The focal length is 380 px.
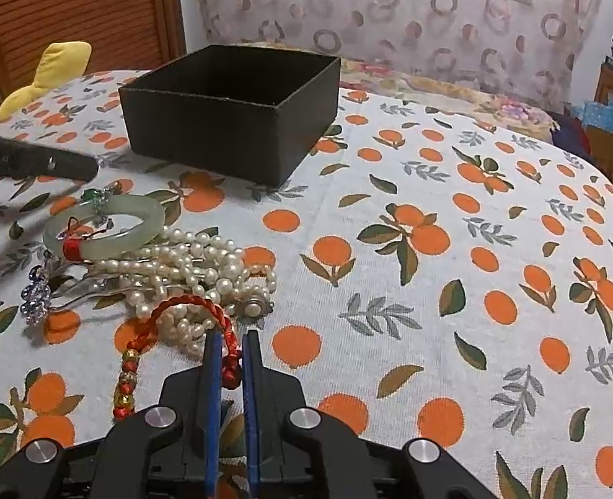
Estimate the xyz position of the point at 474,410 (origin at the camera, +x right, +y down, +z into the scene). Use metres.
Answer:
(0.075, 0.067, 0.143)

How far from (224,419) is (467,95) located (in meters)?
1.370

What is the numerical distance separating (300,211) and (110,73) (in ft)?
1.355

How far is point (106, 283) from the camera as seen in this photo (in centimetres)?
17.6

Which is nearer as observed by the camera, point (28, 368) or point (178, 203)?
point (28, 368)

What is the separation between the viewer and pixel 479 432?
5.33 inches

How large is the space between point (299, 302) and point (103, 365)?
9.5 centimetres

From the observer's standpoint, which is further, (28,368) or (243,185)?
(243,185)

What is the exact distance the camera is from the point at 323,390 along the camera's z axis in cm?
14.8

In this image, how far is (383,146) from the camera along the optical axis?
296 mm

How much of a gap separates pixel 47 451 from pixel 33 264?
0.554ft

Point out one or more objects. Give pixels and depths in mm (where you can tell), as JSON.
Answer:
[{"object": "black open box", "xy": [234, 113], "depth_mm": 215}, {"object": "red braided bracelet", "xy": [197, 311]}, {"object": "jade bangle", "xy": [110, 228]}, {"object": "purple brooch", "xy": [39, 293], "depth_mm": 151}]

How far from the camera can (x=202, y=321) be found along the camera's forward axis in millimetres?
164

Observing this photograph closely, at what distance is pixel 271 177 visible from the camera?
239 millimetres

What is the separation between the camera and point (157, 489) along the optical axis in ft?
0.204

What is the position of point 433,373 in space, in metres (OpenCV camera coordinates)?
(0.057, 0.053, 0.155)

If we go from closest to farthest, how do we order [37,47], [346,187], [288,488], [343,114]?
[288,488]
[346,187]
[343,114]
[37,47]

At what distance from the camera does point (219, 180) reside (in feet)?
0.817
